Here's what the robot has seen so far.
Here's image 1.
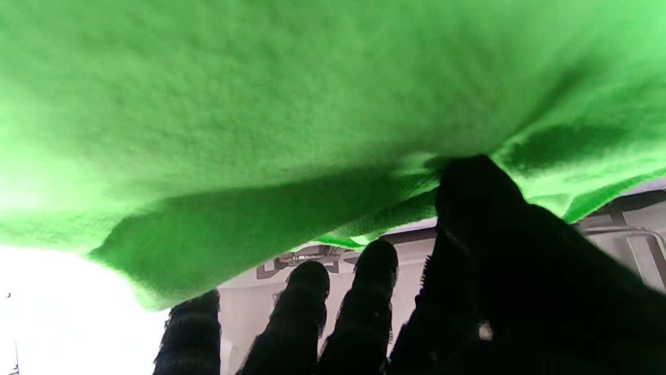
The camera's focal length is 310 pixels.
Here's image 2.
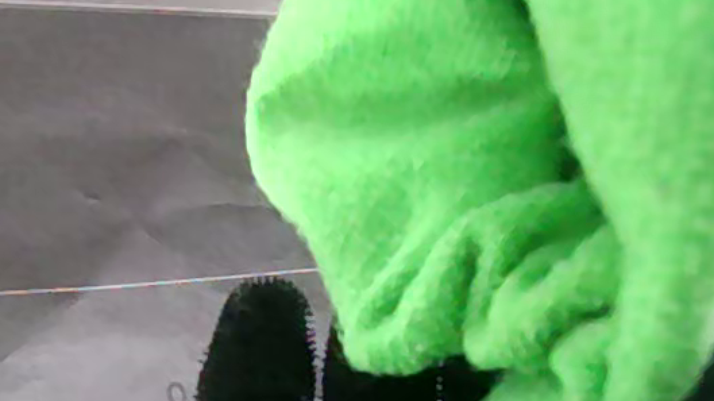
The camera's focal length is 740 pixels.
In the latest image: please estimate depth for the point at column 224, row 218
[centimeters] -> 51.2 cm
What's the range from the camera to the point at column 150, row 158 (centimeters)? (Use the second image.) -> 48.8 cm
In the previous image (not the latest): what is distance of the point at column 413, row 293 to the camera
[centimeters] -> 48.9 cm
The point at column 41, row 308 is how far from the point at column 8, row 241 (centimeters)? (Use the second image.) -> 4.8 cm
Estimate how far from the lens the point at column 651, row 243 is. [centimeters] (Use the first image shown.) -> 42.5 cm
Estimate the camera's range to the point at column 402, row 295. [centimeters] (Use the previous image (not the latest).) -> 49.2 cm
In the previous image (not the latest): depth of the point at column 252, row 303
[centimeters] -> 51.9 cm
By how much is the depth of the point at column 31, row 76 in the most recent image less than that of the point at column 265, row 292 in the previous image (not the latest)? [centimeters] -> 7.0 cm
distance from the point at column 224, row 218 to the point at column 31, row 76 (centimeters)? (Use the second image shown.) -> 14.5 cm
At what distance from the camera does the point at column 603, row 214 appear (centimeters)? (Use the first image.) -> 45.4 cm
